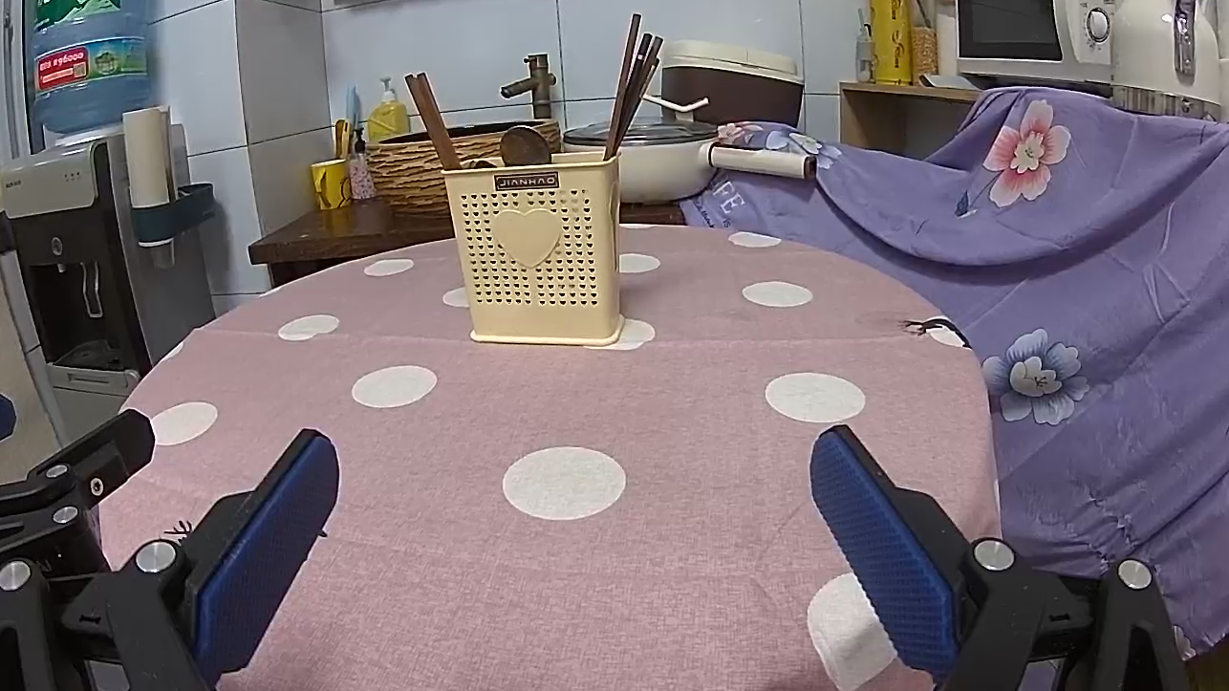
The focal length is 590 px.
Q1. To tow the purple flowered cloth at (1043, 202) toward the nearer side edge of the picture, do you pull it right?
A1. Yes

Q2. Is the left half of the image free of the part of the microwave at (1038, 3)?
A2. Yes

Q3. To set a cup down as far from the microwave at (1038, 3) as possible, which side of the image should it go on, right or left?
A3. Left

